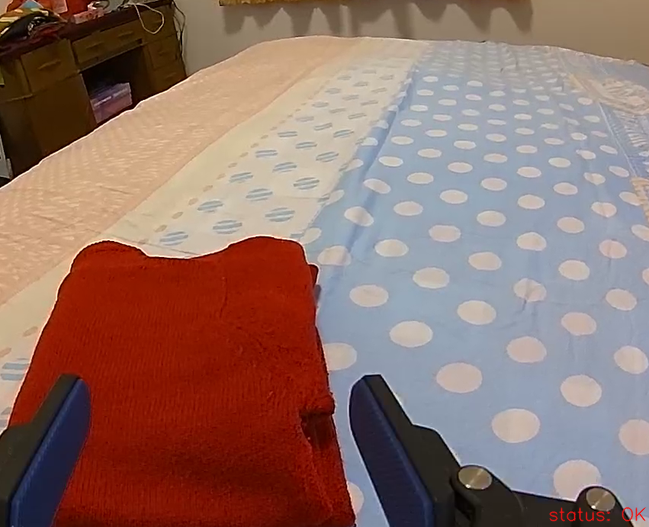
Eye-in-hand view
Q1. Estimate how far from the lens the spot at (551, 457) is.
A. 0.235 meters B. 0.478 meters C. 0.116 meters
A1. A. 0.235 meters

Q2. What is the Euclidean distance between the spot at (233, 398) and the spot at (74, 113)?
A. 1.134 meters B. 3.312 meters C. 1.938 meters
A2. C. 1.938 meters

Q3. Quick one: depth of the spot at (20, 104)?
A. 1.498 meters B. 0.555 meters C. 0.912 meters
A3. A. 1.498 meters

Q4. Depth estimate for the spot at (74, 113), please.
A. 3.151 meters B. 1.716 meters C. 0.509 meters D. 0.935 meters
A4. B. 1.716 meters

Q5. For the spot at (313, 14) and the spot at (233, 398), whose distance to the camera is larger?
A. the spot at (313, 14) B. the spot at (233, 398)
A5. A. the spot at (313, 14)

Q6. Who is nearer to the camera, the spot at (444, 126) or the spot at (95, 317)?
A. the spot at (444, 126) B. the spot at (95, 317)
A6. B. the spot at (95, 317)

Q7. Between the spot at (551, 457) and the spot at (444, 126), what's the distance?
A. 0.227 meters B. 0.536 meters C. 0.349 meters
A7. B. 0.536 meters

